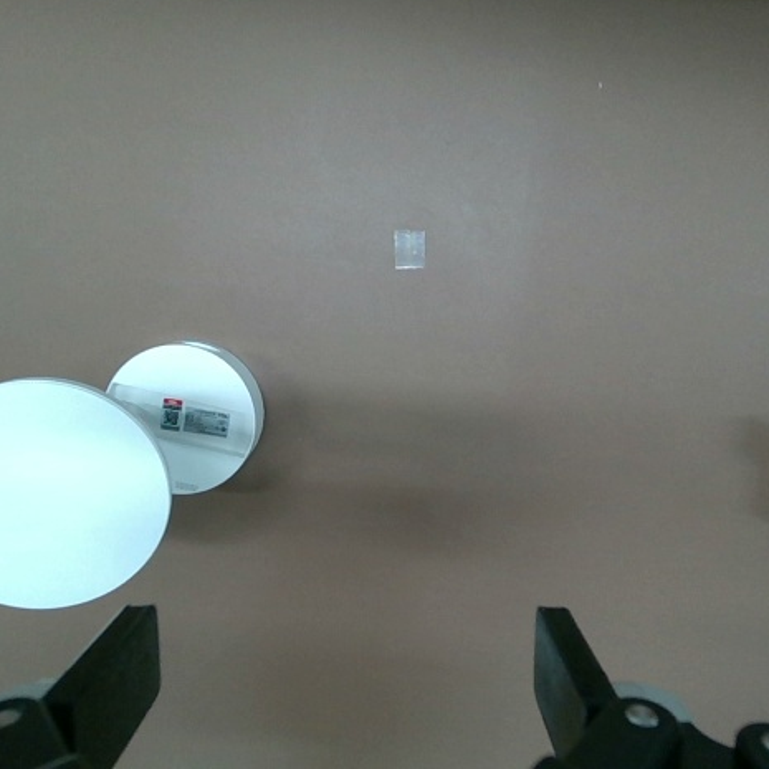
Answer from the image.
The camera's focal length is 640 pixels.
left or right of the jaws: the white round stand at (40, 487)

It's left for the white round stand at (40, 487).

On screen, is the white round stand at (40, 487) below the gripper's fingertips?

No.

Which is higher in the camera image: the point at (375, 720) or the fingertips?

The fingertips are higher in the camera image.

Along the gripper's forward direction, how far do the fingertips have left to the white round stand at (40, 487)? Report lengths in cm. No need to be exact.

Estimated 14cm.

